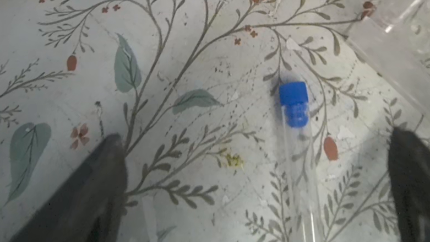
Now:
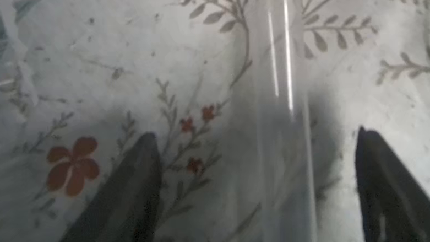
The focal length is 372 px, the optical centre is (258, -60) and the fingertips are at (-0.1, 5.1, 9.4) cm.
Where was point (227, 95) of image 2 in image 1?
out of view
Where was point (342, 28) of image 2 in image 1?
out of view
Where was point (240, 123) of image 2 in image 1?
out of view
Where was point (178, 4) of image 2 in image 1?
[250, 233]
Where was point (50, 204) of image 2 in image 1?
out of view
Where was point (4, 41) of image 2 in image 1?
out of view
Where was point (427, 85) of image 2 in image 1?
out of view
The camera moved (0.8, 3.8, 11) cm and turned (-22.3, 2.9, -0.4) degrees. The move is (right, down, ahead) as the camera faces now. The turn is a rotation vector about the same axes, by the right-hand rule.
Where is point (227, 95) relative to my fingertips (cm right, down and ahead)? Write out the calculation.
Same point in image 1: out of view, so can't triangulate
Depth by eye ≈ 10.6 cm
Right of the camera ≈ -0.9 cm
Down from the camera ≈ 4.1 cm
From the fingertips = (right, down, depth) - fingertips = (-0.9, 4.1, 10.6) - (-0.1, 5.1, 9.4) = (-0.8, -1.0, 1.2) cm
If I closed now, would that point be between the fingertips? no
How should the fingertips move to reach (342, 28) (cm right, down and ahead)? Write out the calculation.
Same point in image 1: out of view, so can't triangulate
Depth by eye ≈ 11.2 cm
Right of the camera ≈ 2.6 cm
Down from the camera ≈ 2.5 cm
From the fingertips = (right, down, depth) - fingertips = (2.6, 2.5, 11.2) - (-0.1, 5.1, 9.4) = (2.7, -2.6, 1.8) cm
If I closed now, would that point be between the fingertips? no
